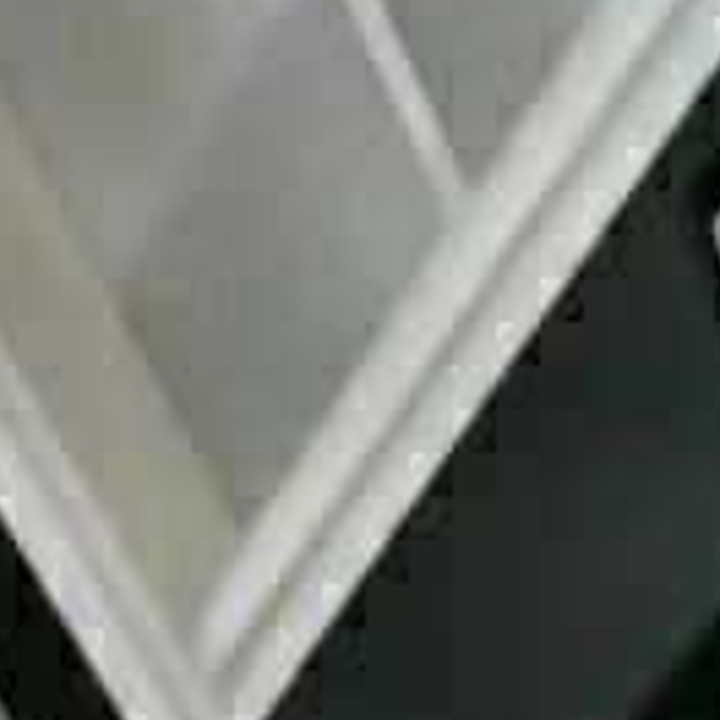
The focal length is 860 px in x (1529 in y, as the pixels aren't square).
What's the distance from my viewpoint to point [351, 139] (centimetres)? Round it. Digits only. 19
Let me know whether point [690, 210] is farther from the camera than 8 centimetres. Yes
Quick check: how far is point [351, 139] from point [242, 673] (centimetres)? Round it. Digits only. 7
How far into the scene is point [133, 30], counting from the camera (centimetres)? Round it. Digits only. 18
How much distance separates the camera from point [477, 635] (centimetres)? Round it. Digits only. 21
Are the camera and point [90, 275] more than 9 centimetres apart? Yes
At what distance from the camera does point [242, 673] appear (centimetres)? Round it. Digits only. 14
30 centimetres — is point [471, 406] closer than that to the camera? Yes
